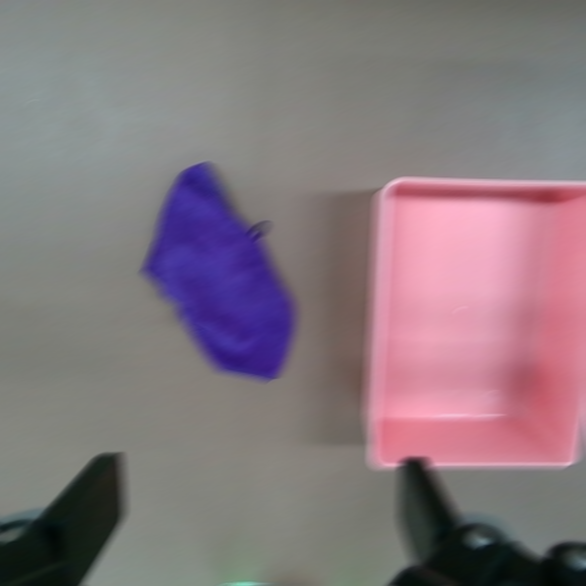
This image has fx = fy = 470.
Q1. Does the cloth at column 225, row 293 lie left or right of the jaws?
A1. left

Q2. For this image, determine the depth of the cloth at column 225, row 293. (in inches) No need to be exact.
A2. 23

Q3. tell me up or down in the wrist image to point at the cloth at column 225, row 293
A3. up

